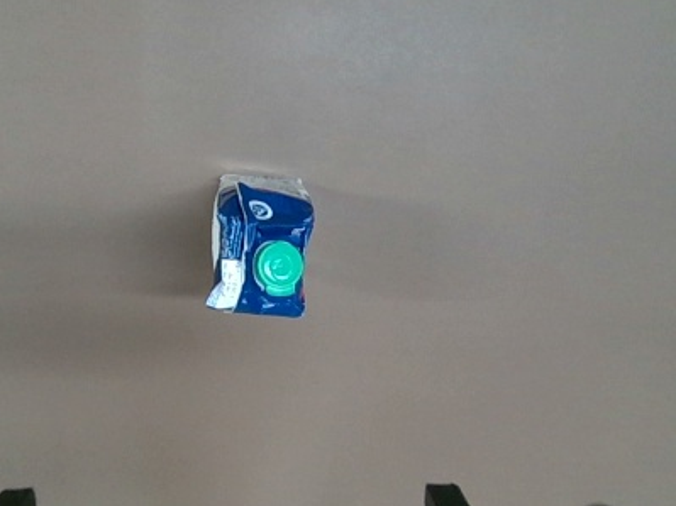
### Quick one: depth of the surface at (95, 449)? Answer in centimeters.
about 63.1 cm

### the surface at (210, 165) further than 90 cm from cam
no

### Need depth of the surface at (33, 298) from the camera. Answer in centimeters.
about 59.3 cm

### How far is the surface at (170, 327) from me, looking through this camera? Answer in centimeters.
about 61.6 cm

